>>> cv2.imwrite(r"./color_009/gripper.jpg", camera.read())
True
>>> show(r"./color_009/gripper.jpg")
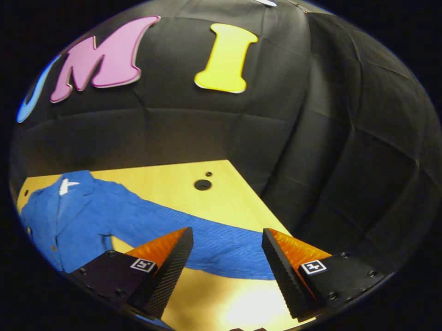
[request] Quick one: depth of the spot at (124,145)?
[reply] 34.7 centimeters
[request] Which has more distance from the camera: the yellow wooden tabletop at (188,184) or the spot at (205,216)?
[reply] The yellow wooden tabletop at (188,184)
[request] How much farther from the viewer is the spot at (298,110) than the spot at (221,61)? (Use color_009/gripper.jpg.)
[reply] 15.1 centimeters
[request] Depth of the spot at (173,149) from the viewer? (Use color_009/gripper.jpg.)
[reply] 41.0 centimeters
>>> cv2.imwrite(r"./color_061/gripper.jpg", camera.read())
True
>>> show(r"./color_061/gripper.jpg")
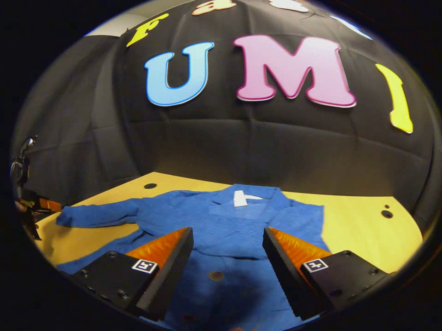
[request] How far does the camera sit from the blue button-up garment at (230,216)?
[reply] 32.3 centimeters
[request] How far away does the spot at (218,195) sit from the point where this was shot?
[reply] 42.7 centimeters
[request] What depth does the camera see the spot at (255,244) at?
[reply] 21.5 centimeters
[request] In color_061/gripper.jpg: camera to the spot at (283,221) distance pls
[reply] 27.8 centimeters
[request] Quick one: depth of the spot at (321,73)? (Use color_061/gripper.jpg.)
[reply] 26.1 centimeters
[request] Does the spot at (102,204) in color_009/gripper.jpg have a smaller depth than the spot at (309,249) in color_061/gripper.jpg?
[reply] No
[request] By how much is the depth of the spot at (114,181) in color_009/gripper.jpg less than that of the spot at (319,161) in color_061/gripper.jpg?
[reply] 5.9 centimeters
